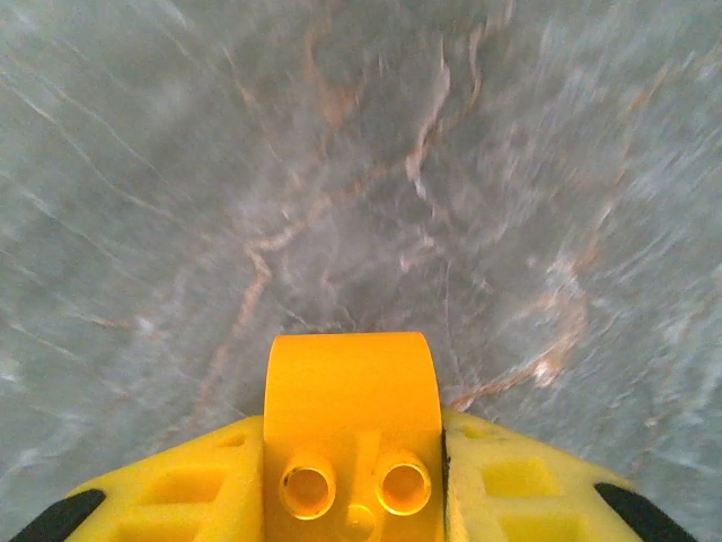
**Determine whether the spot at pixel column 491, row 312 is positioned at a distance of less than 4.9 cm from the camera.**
no

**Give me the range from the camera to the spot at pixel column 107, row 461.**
The spot at pixel column 107, row 461 sits about 11.1 cm away.

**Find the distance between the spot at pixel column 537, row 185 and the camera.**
I'd estimate 12.2 cm.

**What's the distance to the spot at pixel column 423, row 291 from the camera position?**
About 11.8 cm from the camera.

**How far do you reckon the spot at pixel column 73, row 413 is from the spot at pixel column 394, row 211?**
About 9.7 cm.

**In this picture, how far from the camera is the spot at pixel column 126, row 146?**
It's 11.8 cm away.

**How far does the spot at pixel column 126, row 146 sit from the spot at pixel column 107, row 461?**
Around 8.2 cm, point to point.

